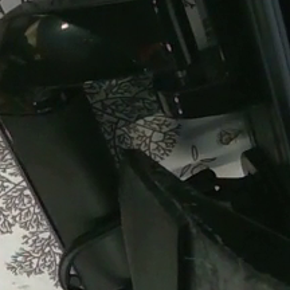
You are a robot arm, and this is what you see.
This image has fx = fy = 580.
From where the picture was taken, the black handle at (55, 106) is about 0.133 m away.
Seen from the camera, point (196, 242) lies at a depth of 0.089 m.
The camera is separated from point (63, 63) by 0.120 m.
